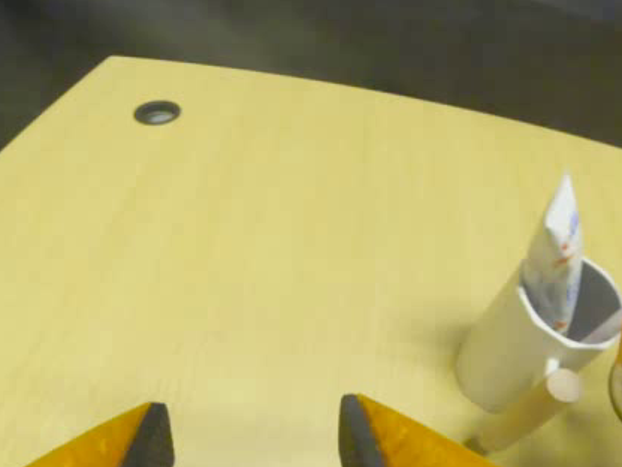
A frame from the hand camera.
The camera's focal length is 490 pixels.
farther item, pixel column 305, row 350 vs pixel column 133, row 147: pixel column 133, row 147
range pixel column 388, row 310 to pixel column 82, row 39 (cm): 74.8
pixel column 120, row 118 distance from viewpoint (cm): 55.1
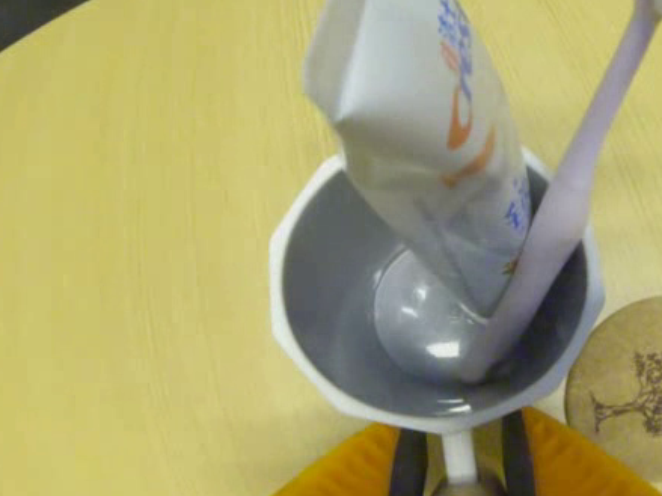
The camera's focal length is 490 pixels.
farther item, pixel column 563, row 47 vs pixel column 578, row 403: pixel column 563, row 47
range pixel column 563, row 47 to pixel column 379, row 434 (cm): 25.9
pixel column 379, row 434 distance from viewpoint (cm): 12.9
